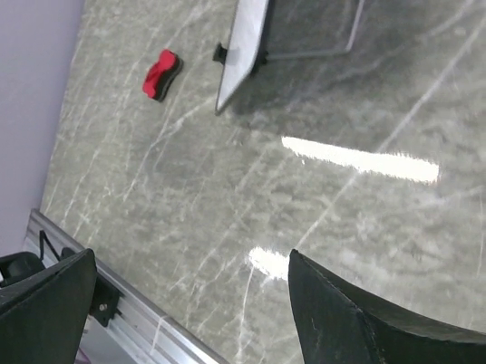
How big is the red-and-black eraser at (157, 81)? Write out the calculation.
Real size ≈ 7.0 cm
Edge pixels: (149, 96), (174, 54)
Size in the image = √((174 − 149)² + (96 − 54)²) = 49 px
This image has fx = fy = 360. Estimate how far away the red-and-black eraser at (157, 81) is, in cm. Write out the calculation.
Distance = focal length × real size ÷ size in the image = 360 × 7.0 ÷ 49 = 51.4 cm
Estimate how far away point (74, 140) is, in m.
0.724
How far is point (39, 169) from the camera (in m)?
0.817
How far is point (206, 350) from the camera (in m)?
0.454
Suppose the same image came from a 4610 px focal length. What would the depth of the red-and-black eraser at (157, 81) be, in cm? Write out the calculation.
Distance = focal length × real size ÷ size in the image = 4610 × 7.0 ÷ 49 = 658.6 cm
